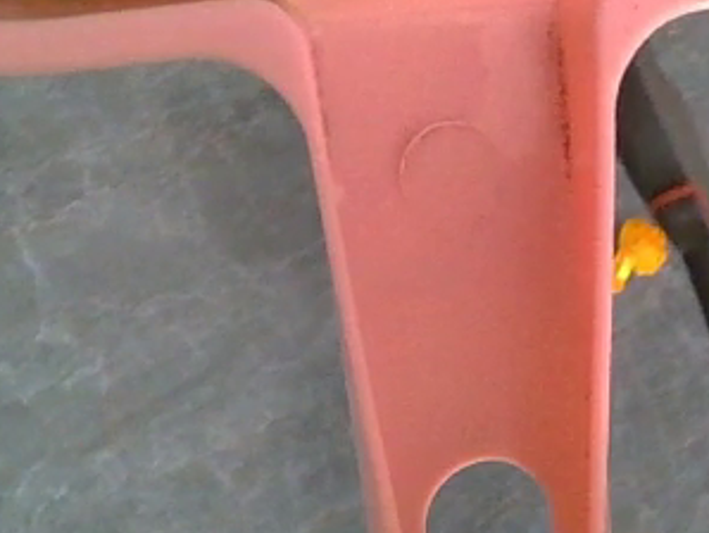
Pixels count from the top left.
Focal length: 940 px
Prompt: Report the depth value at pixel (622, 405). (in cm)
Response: That's 52.2 cm.

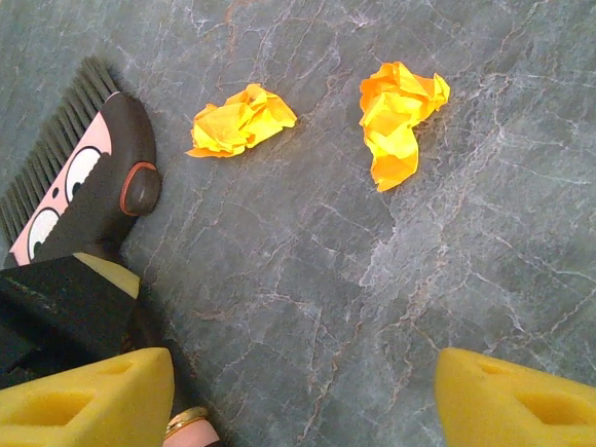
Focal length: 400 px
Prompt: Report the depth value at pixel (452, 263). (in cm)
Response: That's 14.8 cm.

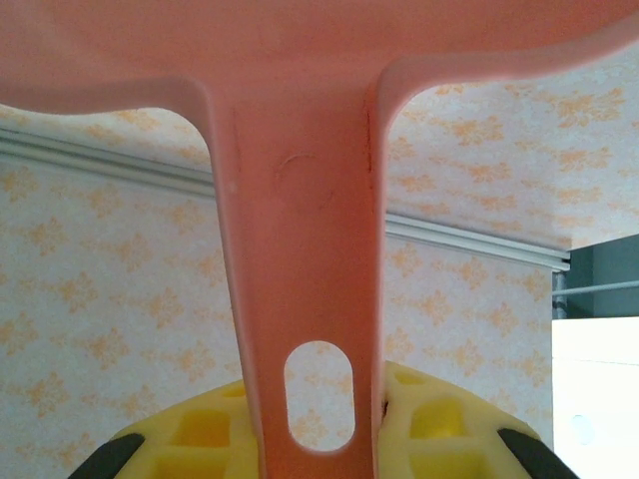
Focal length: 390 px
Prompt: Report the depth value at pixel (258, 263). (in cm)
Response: That's 6.9 cm.

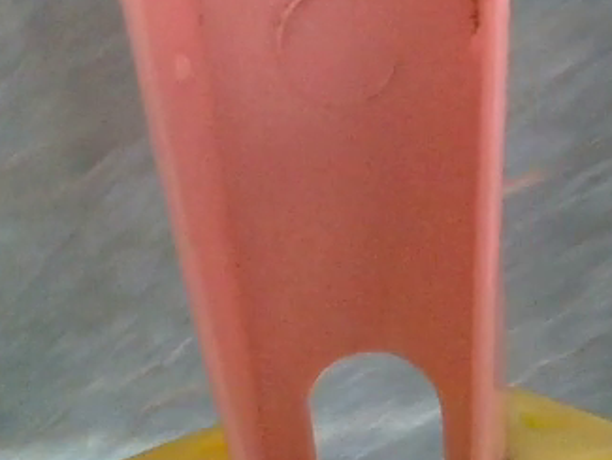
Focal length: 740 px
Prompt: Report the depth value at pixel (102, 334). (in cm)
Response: That's 29.2 cm.

